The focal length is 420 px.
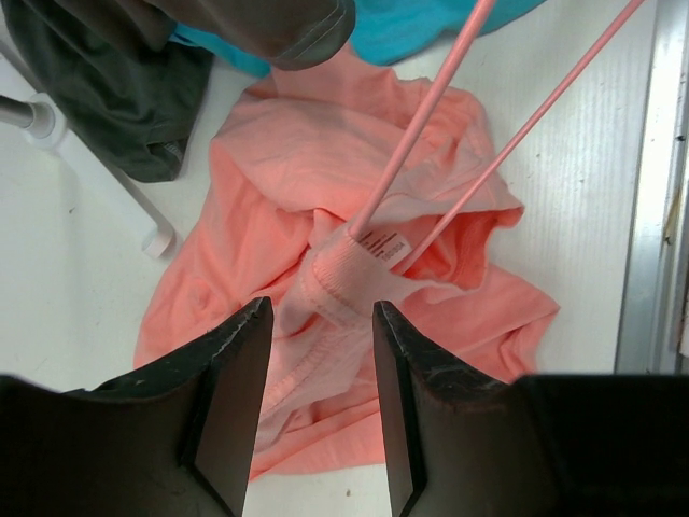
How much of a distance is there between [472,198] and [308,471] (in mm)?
297

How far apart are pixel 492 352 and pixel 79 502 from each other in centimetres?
33.1

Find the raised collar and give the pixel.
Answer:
[339,282]

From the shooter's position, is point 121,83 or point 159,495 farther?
point 121,83

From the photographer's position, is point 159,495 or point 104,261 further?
point 104,261

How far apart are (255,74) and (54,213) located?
27.7cm

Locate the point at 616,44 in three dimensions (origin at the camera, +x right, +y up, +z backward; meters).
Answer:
(0.206, 0.160, -0.307)

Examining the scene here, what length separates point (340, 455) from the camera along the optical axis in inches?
15.24

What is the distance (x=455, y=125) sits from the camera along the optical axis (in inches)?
12.08

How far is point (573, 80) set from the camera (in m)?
0.32

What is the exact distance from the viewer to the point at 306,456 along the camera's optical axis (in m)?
0.40

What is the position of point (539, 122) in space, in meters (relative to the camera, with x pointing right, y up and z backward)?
(0.158, 0.109, -0.325)

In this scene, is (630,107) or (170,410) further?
(630,107)

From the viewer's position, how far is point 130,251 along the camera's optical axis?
43.9 cm

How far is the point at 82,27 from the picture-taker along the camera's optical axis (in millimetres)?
403

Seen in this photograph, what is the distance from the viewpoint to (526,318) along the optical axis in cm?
32.7

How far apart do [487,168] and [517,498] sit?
25.9cm

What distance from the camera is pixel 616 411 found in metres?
0.03
